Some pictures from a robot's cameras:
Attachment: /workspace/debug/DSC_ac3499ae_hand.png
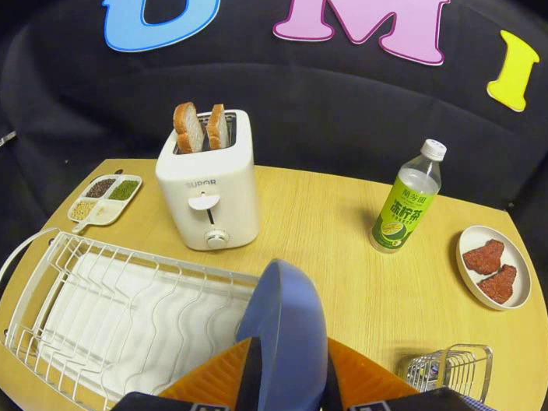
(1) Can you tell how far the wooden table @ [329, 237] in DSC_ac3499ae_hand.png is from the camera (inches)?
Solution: 15.4 in
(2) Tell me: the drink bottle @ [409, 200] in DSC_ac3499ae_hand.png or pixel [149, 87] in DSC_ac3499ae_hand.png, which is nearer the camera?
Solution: the drink bottle @ [409, 200] in DSC_ac3499ae_hand.png
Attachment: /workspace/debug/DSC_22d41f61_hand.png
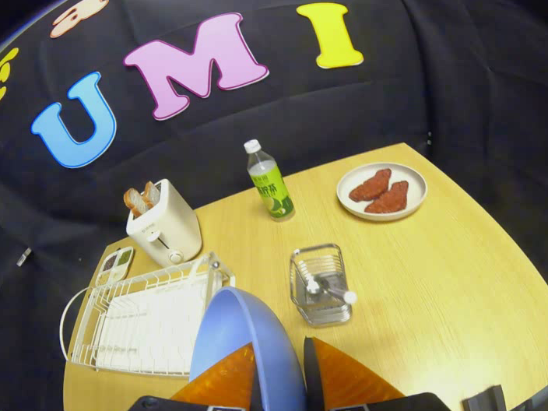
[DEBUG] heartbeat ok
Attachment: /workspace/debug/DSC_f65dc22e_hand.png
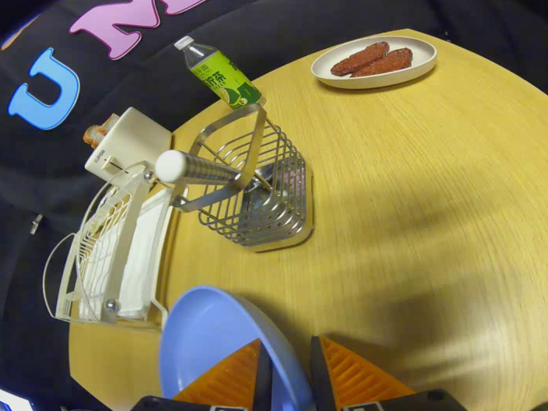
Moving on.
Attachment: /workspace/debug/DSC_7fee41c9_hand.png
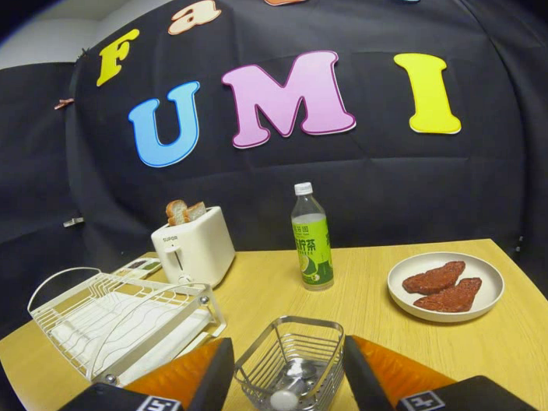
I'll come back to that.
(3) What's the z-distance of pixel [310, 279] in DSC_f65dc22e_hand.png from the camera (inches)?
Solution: 7.4 in
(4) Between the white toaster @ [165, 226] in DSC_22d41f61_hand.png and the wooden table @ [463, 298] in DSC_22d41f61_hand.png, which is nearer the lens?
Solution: the wooden table
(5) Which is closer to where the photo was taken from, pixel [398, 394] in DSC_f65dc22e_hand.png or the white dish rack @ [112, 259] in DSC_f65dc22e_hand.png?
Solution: pixel [398, 394] in DSC_f65dc22e_hand.png
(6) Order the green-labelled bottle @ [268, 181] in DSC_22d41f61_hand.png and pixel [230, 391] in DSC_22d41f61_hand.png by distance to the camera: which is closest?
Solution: pixel [230, 391] in DSC_22d41f61_hand.png
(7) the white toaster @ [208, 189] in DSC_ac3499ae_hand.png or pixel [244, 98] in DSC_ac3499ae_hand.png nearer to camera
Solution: the white toaster @ [208, 189] in DSC_ac3499ae_hand.png
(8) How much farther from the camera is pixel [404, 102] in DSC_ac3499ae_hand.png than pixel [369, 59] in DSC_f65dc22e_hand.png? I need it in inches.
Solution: 5.8 in
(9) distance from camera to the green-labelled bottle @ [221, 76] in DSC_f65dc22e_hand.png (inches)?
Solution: 13.6 in
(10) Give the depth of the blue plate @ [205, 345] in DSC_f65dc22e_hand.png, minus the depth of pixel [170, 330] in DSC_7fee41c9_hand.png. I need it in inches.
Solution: -3.2 in
